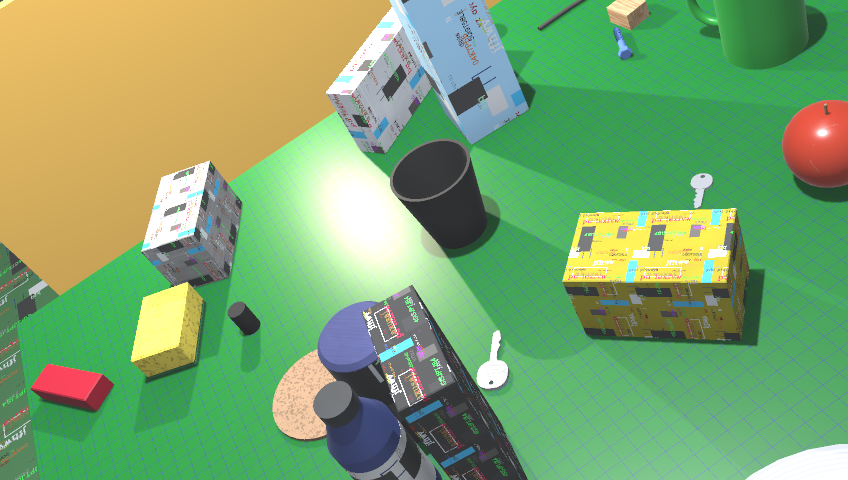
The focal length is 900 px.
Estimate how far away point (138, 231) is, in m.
1.339
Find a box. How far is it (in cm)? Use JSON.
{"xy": [380, 87], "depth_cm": 99.9}
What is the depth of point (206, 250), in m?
0.955
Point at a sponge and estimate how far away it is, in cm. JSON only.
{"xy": [169, 332], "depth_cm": 90.6}
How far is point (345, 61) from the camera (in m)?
1.336
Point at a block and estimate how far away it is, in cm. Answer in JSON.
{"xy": [72, 386], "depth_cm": 93.5}
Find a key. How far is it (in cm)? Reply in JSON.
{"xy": [701, 187], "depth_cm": 80.6}
